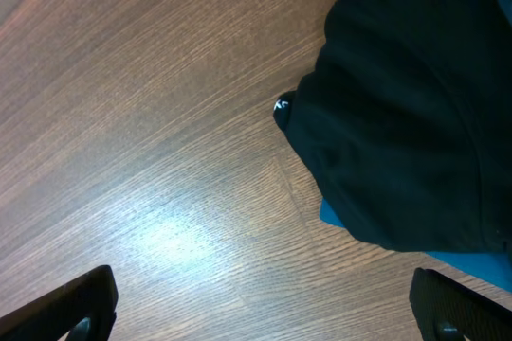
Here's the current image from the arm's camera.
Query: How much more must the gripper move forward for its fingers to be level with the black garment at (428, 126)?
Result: 11.1 centimeters in the pointing direction.
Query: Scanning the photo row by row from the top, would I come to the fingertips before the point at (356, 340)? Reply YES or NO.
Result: YES.
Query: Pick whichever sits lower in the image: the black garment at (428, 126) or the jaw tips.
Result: In the image, the jaw tips appear lower than the black garment at (428, 126).
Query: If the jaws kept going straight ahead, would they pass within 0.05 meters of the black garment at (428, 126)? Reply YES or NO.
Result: NO
